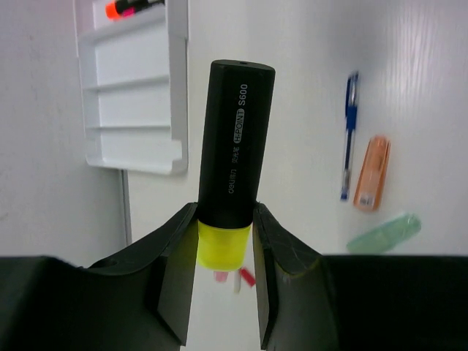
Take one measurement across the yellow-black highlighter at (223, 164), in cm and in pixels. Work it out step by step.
Physical span ≈ 2.7 cm
Endpoints: (201, 162), (260, 169)
Span in the image = √((260 − 201)² + (169 − 162)²) = 59 px
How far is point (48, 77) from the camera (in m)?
0.54
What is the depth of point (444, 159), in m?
0.29
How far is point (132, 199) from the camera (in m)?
0.60
